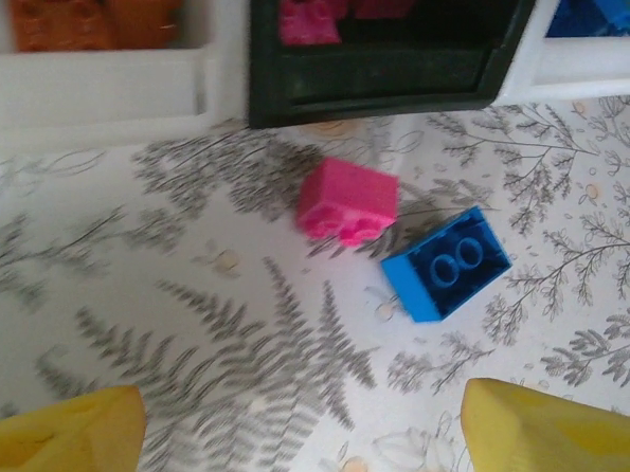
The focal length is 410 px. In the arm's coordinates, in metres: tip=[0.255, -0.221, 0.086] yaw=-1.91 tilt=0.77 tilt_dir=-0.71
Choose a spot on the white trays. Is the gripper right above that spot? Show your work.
White trays: pixel (81, 98)
Going straight down, the gripper lands at: (240, 385)
Error right in the picture ≈ -0.059 m
Error up in the picture ≈ 0.086 m
Picture right, in the arm's axes = (cos(yaw), sin(yaw)) = (cos(-1.91), sin(-1.91)) = (-0.333, -0.943)
Picture up, in the arm's axes = (-sin(yaw), cos(yaw)) = (0.943, -0.333)
Move = error right * picture right + error up * picture up = -0.059 * (-0.333, -0.943) + 0.086 * (0.943, -0.333) = (0.101, 0.027) m
New position = tip + move = (0.255, -0.221) + (0.101, 0.027) = (0.356, -0.194) m
Length of the move = sqrt(0.101^2 + 0.027^2) = 0.105 m
Lined up (within 0.02 m)? 0.105 >= 0.02, so no
